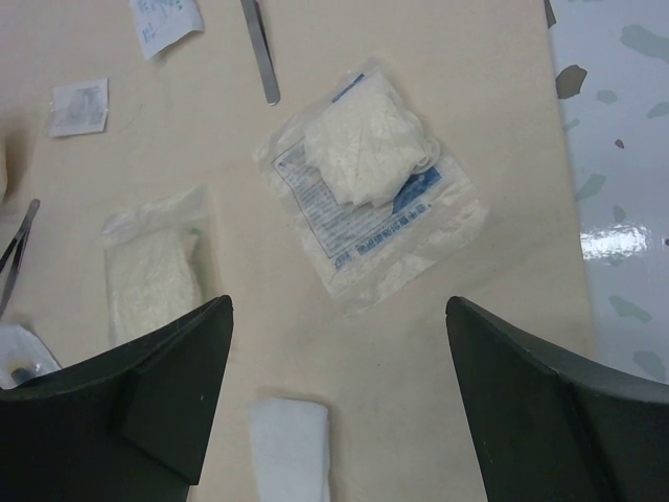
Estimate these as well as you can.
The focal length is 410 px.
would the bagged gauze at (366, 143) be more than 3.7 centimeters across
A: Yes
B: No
A
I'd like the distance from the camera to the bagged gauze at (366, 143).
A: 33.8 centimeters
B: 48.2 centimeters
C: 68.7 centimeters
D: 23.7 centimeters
D
